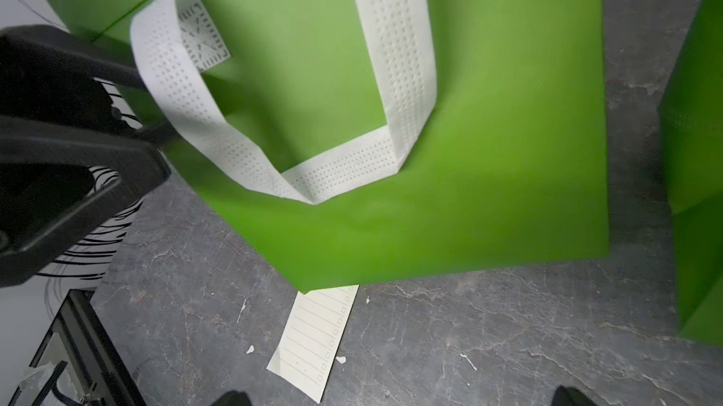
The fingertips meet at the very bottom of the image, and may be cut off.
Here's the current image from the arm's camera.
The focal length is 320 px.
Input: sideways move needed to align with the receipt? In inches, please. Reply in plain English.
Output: Maybe 3.3 in left.
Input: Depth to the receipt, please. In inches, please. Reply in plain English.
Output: 12.0 in, roughly.
